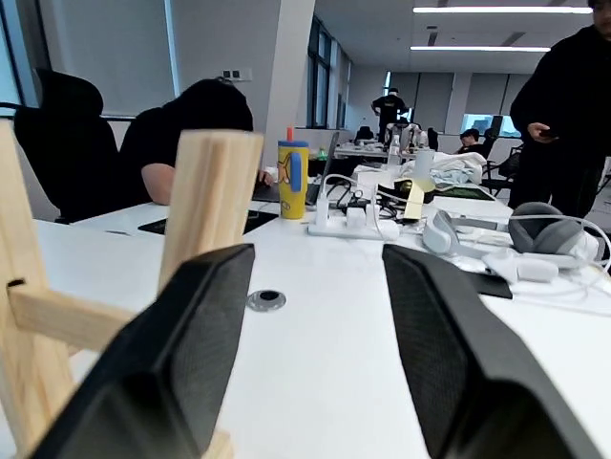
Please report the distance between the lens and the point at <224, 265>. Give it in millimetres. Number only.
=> 76
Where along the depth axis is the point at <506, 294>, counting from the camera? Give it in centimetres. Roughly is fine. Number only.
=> 46
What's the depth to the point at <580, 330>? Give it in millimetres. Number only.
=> 383
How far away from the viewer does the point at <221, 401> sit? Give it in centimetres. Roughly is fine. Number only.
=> 8
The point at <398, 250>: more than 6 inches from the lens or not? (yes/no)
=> No
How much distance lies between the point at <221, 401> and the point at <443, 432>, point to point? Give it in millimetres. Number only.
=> 53
